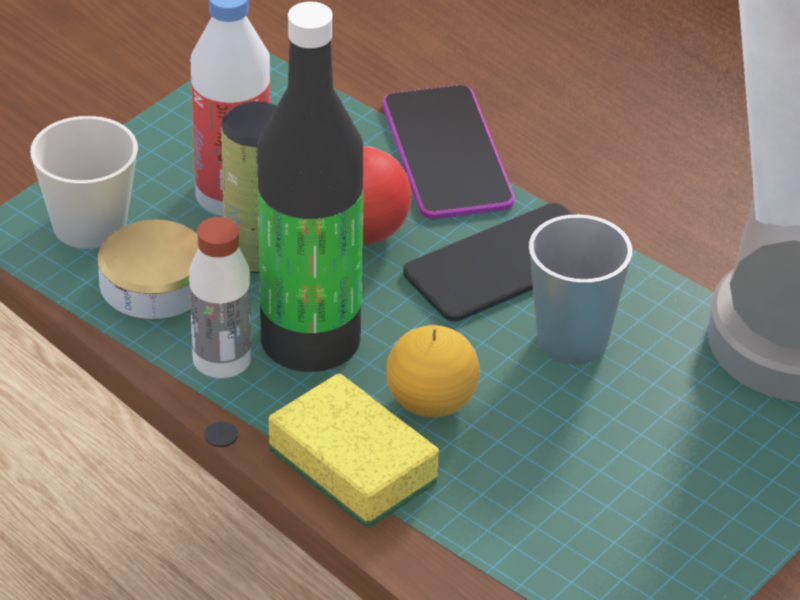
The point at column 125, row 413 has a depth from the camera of 310 cm.
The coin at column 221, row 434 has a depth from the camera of 198 cm.
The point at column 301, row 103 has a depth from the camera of 189 cm.
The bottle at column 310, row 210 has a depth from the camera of 193 cm.
